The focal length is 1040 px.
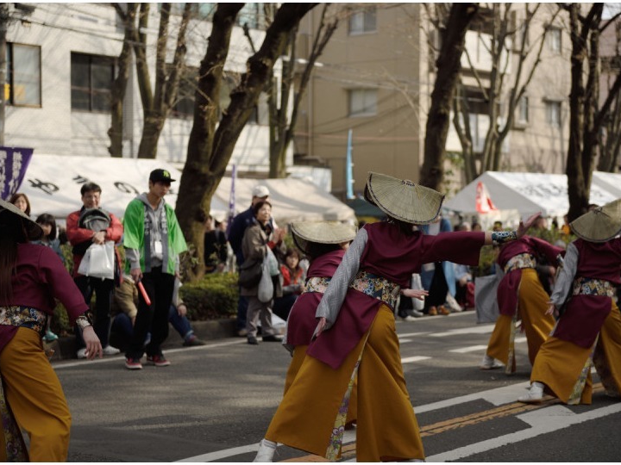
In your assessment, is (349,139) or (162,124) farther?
(349,139)

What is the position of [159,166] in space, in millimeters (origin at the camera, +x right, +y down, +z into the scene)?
(-3252, -1418, 22284)

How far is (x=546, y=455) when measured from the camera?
22.5 feet

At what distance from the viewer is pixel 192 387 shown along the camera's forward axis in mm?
9535

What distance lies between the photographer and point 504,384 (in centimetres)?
977

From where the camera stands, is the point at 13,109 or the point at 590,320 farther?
the point at 13,109

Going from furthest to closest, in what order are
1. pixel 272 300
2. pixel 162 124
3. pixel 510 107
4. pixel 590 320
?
pixel 510 107
pixel 162 124
pixel 272 300
pixel 590 320

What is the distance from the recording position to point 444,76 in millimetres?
18040

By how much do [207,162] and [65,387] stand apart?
6.21 meters

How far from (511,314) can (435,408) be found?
2147 mm

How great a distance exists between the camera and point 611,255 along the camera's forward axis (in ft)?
29.2

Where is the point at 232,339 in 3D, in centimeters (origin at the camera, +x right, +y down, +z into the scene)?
(-99, 136, 1315)

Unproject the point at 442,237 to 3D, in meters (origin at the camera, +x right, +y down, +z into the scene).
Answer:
(0.80, 0.03, 6.27)

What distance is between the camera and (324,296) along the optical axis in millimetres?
6300

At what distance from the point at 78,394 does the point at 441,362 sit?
4042mm

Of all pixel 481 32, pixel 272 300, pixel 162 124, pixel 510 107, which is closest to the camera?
pixel 272 300

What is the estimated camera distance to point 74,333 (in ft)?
38.3

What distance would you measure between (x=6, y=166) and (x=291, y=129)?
14.2 m

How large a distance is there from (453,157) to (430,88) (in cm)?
269

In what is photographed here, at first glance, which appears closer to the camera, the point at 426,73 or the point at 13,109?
the point at 13,109

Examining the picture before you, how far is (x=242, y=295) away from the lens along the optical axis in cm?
1283

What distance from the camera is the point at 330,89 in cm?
3956

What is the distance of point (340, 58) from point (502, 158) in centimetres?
829
